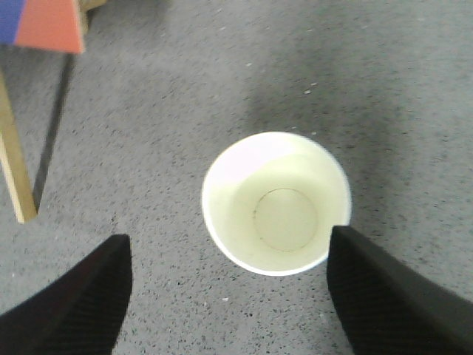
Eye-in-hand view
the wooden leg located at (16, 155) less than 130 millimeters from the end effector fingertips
no
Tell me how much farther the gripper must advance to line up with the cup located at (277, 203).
roughly 8.0 inches
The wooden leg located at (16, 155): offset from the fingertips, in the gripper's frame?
left by 7.8 inches, down by 2.0 inches, forward by 9.0 inches
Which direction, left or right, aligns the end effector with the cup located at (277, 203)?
right
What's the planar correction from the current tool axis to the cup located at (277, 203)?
right by 1.9 inches, down by 3.5 inches
